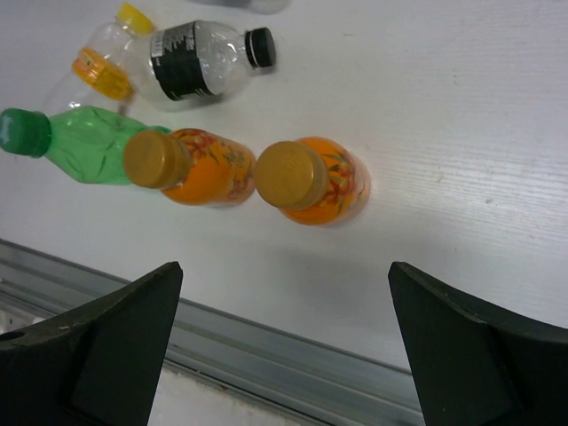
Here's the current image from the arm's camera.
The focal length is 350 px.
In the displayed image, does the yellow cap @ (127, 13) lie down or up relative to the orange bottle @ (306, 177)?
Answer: up
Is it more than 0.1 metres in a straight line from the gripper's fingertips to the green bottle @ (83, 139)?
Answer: yes
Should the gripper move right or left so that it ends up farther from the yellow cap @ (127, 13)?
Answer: right
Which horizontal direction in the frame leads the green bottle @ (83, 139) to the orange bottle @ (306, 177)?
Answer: right
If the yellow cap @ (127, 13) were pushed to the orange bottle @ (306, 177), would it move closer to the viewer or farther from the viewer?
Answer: closer
